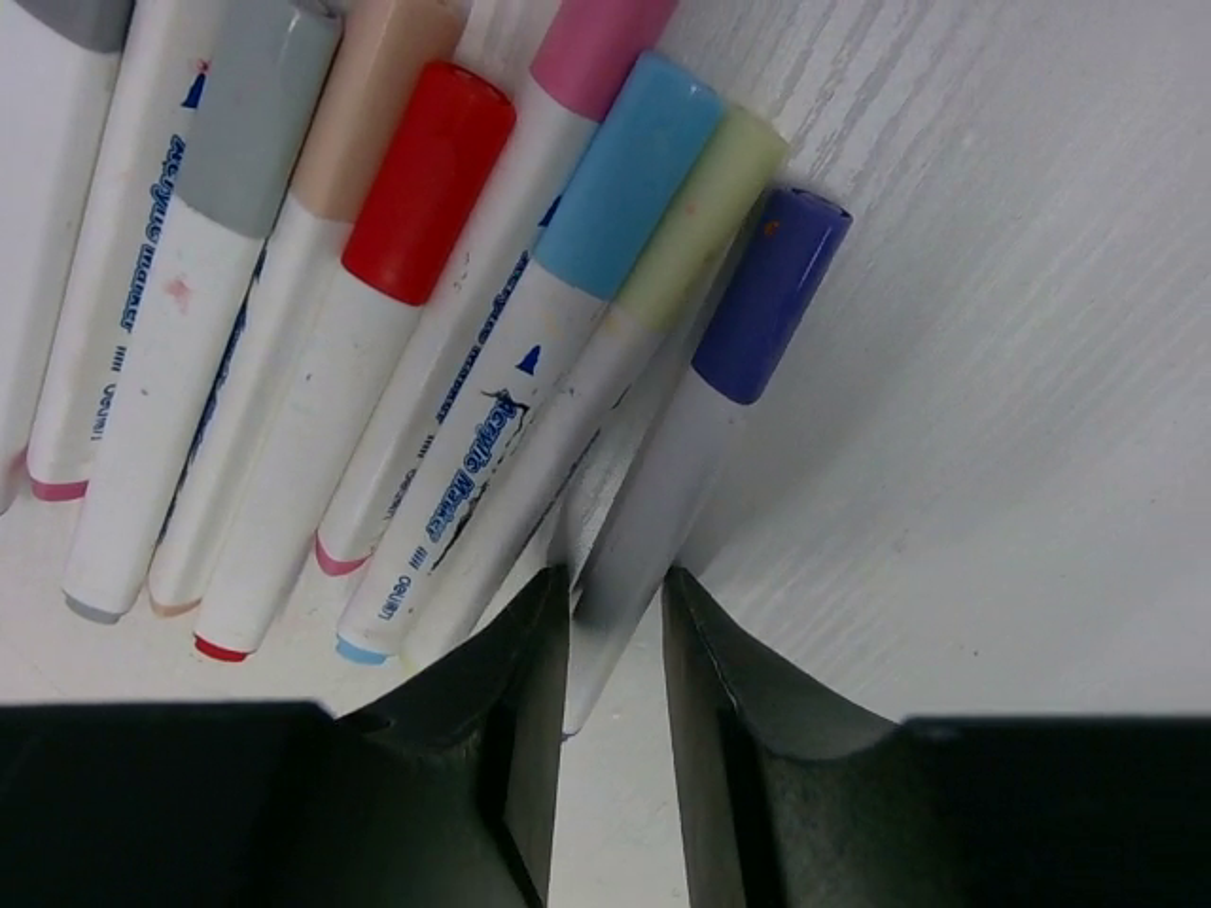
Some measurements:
Prompt: how far away is the small blue cap at pixel (801, 231) from the white pen at pixel (275, 46)
Give it in centimeters. Roughly is fine. Tell me briefly.
Response: ~7 centimetres

Prompt: Need to know how long the small blue cap at pixel (801, 231) is before moving on. Give it in centimeters. Roughly is fine. Tell me briefly.
Response: I'd guess 3 centimetres.

Prompt: Could you tell me the width of the small blue cap at pixel (801, 231) (centimeters)? Roughly is fine. Tell me briefly.
Response: 1 centimetre wide.

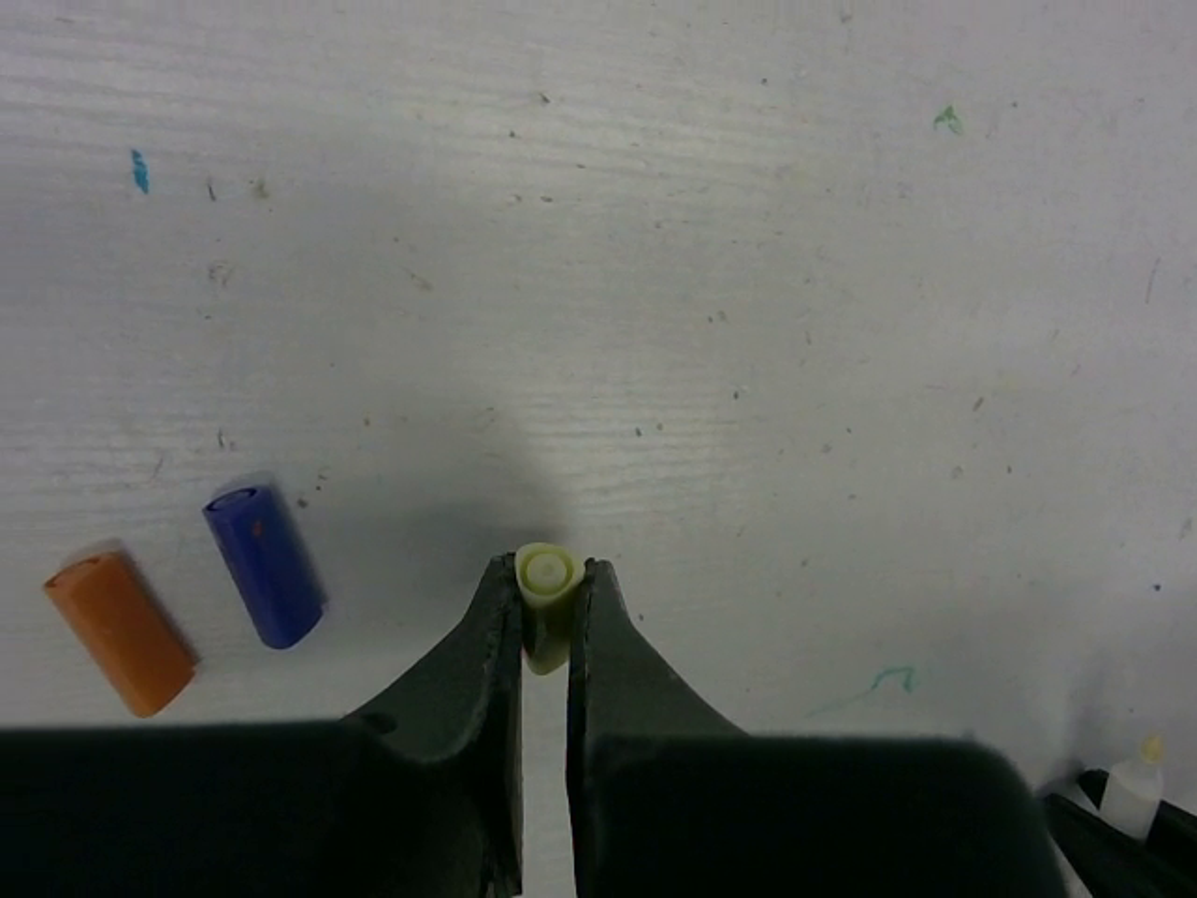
Prompt: how far away is the blue cap at pixel (264, 552) from the orange cap at pixel (98, 593)
Give it in centimeters. Roughly is fine. Tell me briefly.
Response: ~3 centimetres

Prompt: Need to know how long the blue cap at pixel (264, 552) is before moving on. Give it in centimeters. Roughly is fine. Tell me briefly.
Response: I'd guess 3 centimetres.

